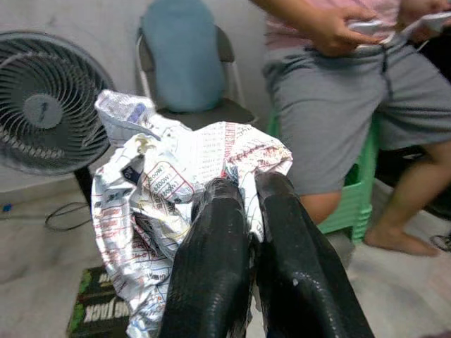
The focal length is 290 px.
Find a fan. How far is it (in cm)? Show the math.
Pixel: (52, 132)
Edges: (56, 37), (56, 174)
Span in the image = 174 - 37 = 137 px
Actual span ≈ 25.4 cm
Depth = focal length · actual span / span in the image = 290 · 25.4 / 137 = 53.8 cm
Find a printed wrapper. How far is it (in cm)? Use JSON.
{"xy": [144, 189], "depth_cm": 9.6}
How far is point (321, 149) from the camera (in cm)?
60.3
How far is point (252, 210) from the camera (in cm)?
7.3
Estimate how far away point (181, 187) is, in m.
0.10
